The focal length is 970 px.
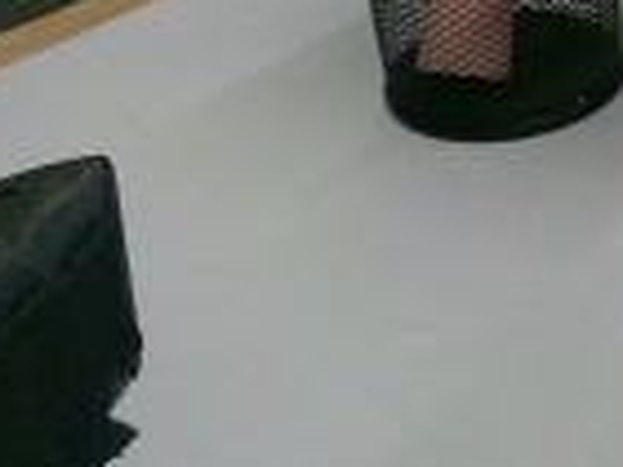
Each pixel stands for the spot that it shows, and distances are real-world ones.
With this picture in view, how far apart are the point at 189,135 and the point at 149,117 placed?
2.5cm

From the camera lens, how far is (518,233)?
25.7 cm

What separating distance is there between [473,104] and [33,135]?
0.169 m

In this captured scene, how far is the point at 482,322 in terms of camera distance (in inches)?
9.15

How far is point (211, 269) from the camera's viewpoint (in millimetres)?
277

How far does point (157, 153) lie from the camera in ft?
1.125

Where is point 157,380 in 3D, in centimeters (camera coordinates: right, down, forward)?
(-3.6, 3.6, 24.5)

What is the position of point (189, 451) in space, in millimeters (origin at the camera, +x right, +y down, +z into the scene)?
(-26, 48, 222)

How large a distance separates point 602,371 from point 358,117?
0.489 ft

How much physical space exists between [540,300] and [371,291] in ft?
0.147

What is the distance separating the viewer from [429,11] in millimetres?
283

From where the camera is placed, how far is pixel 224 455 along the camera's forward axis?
218 millimetres

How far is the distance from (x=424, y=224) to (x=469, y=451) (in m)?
0.086

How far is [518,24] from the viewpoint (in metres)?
0.277

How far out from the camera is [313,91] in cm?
35.5

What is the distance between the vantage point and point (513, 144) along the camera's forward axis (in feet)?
0.964

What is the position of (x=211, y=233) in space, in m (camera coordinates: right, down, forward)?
(-0.028, 0.000, 0.293)

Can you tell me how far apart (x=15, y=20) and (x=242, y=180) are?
61.41 inches
